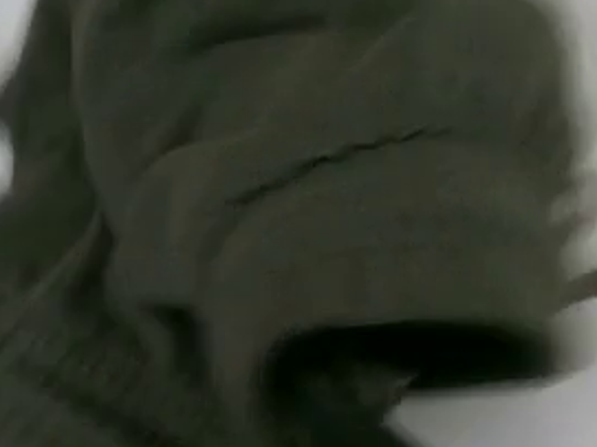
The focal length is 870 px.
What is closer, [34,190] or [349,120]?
[349,120]

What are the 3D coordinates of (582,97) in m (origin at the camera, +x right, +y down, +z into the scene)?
(0.108, -0.048, 0.355)

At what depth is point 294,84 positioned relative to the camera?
25.9 cm

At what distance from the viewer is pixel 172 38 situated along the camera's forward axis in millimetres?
285

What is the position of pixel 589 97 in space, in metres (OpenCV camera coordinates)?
(0.110, -0.048, 0.355)

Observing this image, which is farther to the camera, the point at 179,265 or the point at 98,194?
the point at 98,194

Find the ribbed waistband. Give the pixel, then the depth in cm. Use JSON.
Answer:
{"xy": [177, 434], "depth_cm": 25.8}

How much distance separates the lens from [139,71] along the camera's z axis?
284 millimetres

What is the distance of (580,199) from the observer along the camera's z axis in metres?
0.35

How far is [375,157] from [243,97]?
2.13 inches

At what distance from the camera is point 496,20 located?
0.892 feet

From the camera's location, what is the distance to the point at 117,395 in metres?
0.27

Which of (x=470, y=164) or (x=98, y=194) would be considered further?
(x=98, y=194)

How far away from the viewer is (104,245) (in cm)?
29.4

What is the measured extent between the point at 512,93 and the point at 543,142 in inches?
0.84

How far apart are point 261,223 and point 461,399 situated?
0.529ft

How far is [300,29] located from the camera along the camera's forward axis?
286 millimetres

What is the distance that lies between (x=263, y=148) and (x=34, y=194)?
11.8 cm
